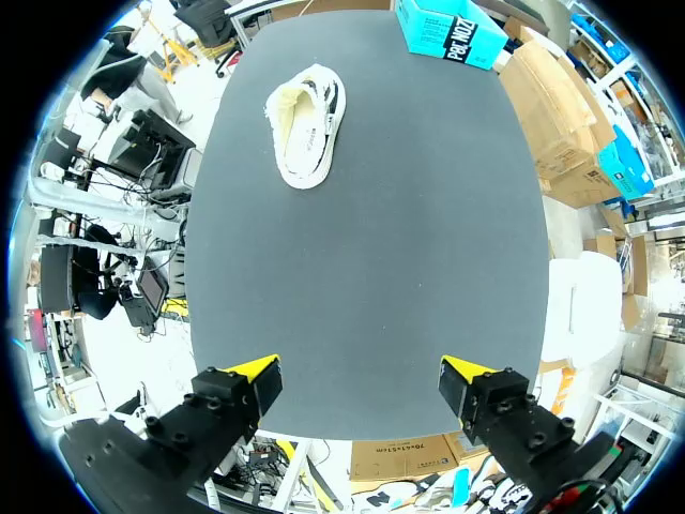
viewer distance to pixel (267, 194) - 33.2 cm.
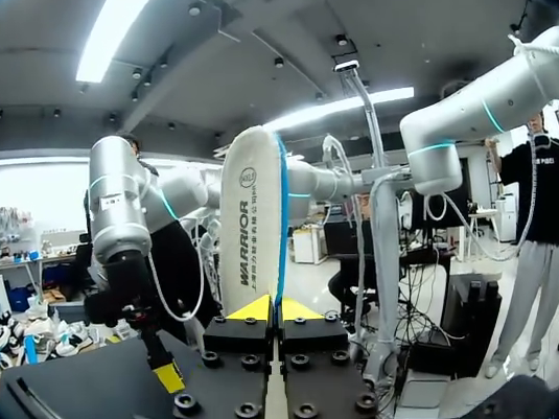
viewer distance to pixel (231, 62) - 281.2 cm.
